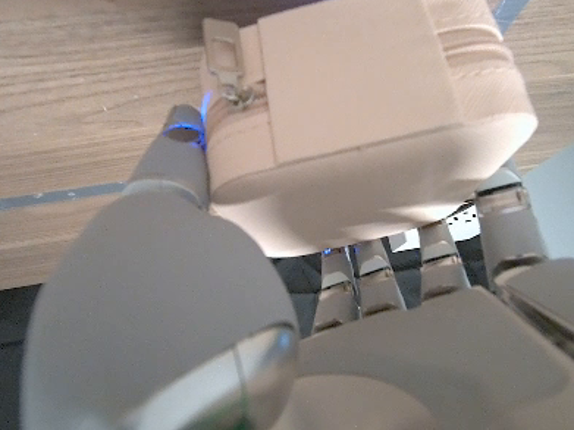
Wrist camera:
Looking through the camera, the spot at pixel (540, 62) is about 0.233 m away.
The vector from the spot at pixel (146, 33) to the spot at pixel (240, 15) has a length of 0.045 m.
The spot at pixel (240, 15) has a depth from the camera of 0.159 m.
The segment joining the spot at pixel (140, 122) and the spot at pixel (540, 62) has a length of 0.281 m.
The estimated depth of the spot at pixel (212, 0) from the camera is 0.150 m.
A straight line from the spot at pixel (542, 188) to the spot at pixel (28, 272) would be 1.742 m long.
Between the spot at pixel (146, 33) and the spot at pixel (542, 188), the one that comes first in depth is the spot at pixel (146, 33).
